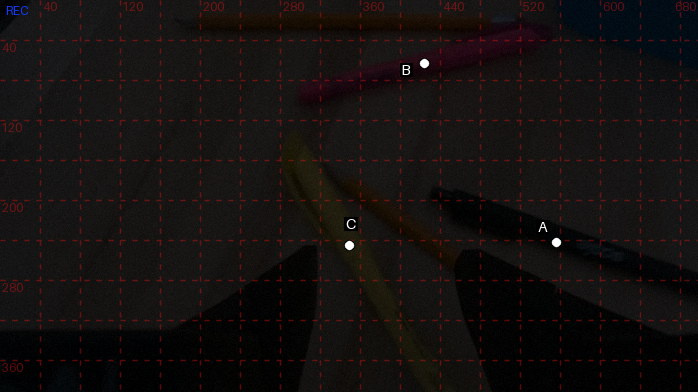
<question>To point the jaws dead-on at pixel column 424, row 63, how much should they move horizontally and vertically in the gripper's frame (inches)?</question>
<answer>1.0 inches right and 2.2 inches up in the gripper's own frame.</answer>
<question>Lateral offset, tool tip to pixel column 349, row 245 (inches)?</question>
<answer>I'd say 0.4 inches left.</answer>
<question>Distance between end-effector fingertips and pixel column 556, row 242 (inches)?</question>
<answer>Estimated at 3.4 inches.</answer>
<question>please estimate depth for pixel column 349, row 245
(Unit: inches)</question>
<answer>Estimated at 5.7 inches.</answer>
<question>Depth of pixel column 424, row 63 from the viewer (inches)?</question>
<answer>Around 7.0 inches.</answer>
